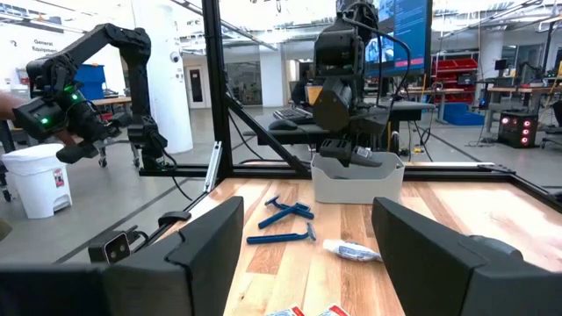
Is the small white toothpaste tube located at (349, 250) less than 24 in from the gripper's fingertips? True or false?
true
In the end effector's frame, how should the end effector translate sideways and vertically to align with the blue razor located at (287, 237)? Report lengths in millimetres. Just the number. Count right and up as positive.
(-2, -235)
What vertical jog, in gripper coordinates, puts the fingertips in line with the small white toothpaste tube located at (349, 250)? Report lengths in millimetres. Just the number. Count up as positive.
-215
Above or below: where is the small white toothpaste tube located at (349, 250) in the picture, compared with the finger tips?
below
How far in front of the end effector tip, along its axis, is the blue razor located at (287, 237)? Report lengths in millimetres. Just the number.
306
